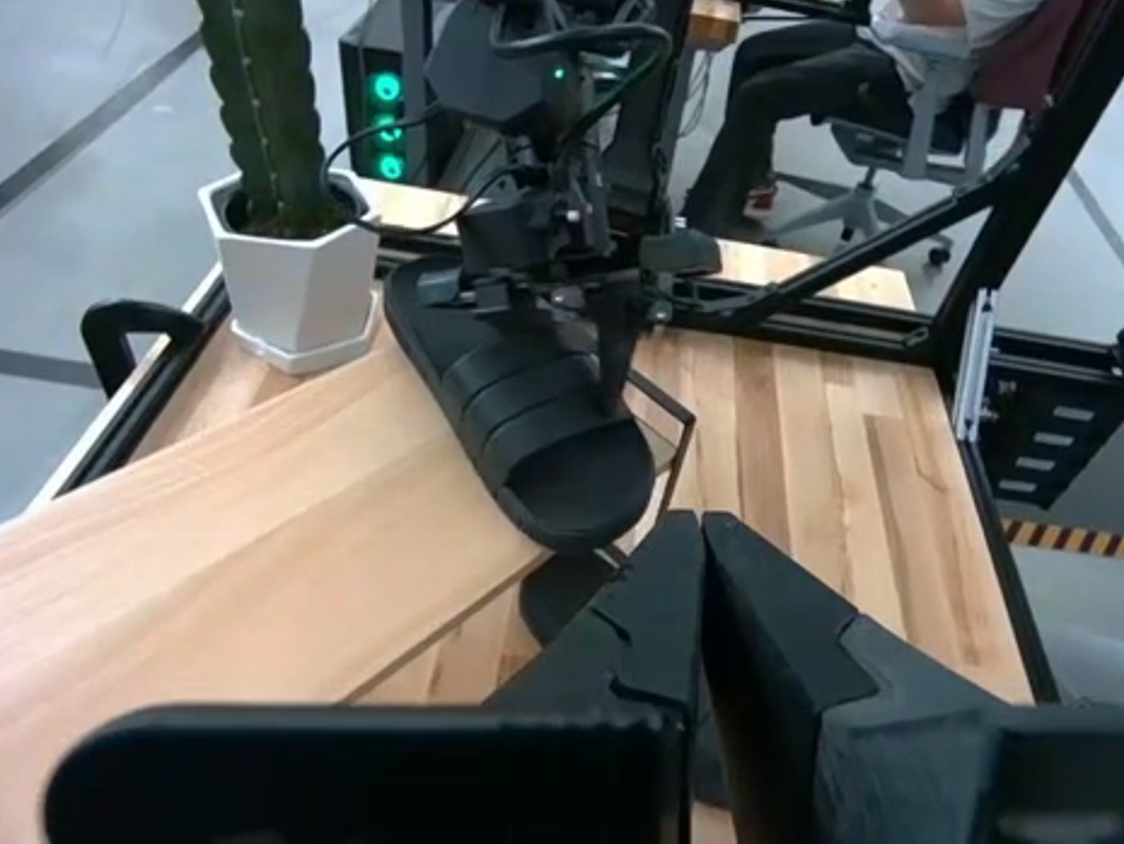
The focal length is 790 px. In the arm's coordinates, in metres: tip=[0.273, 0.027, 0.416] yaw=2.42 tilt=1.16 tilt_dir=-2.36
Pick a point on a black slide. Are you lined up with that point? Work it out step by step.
Black slide: pixel (557, 453)
Going straight down, the gripper lands: below the picture
Offset right in the picture ~ -0.024 m
Offset up in the picture ~ 0.250 m
Picture right, in the arm's axes = (cos(yaw), sin(yaw)) = (cos(2.42), sin(2.42)) = (-0.751, 0.661)
Picture up, in the arm's axes = (-sin(yaw), cos(yaw)) = (-0.661, -0.751)
Move = offset right * picture right + offset up * picture up = -0.024 * (-0.751, 0.661) + 0.250 * (-0.661, -0.751) = (-0.147, -0.204) m
Target = tip + move = (0.273, 0.027) + (-0.147, -0.204) = (0.126, -0.177) m
Distance to move = sqrt((-0.147)**2 + (-0.204)**2) = 0.251 m
Lined up (within 0.02 m)? 0.251 >= 0.02, so no
